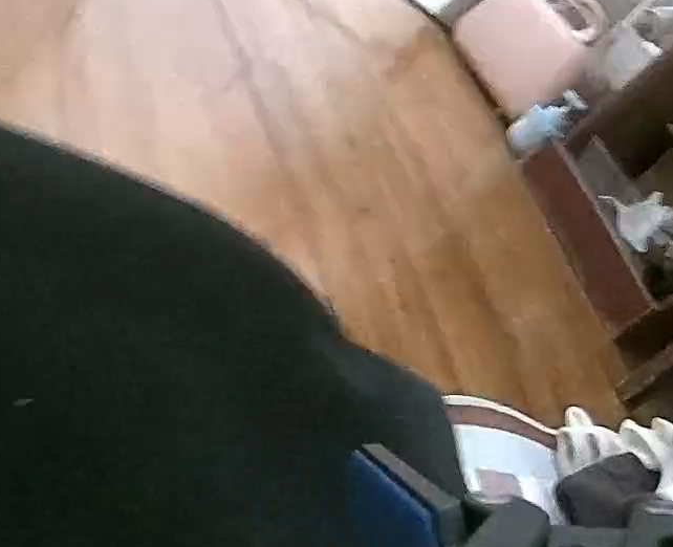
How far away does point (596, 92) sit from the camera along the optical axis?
1.356 metres

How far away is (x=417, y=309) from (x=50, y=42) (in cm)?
33.8

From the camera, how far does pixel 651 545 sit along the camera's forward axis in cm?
8.7

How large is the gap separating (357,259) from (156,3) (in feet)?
0.873

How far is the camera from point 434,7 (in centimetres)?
161.8

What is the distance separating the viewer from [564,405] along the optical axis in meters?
0.771

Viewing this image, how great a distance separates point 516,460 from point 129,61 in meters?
0.388

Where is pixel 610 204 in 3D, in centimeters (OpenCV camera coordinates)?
(47.1, -11.8, 128.2)

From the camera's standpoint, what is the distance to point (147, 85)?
50.8cm

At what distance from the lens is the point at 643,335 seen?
113.0 centimetres

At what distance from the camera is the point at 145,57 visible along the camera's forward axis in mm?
533

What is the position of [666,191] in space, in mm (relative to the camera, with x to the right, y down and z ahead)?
(607, -151, 1340)

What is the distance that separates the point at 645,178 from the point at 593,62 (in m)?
0.231

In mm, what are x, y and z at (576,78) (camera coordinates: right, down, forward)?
(459, -361, 1397)

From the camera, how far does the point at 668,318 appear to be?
111.8 centimetres

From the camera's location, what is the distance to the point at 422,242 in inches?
28.43

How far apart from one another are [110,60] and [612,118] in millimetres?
1005
